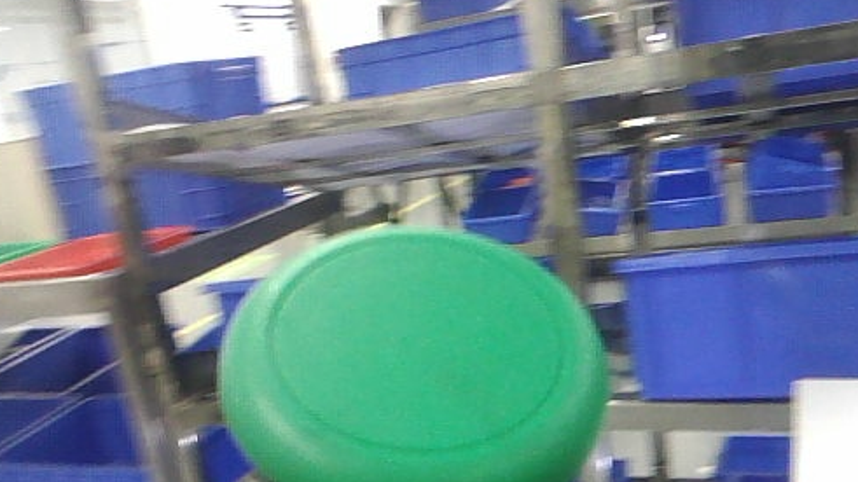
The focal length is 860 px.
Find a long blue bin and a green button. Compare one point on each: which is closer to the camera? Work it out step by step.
Long blue bin: at (69, 481), depth ≈ 160.5 cm
Green button: at (415, 374), depth ≈ 9.9 cm
Comparison: 9.9 < 160.5
Closer to the camera: green button
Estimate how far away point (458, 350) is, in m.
0.101
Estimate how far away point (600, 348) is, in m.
0.105
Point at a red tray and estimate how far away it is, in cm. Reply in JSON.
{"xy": [93, 261], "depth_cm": 143.2}
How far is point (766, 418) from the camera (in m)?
1.020
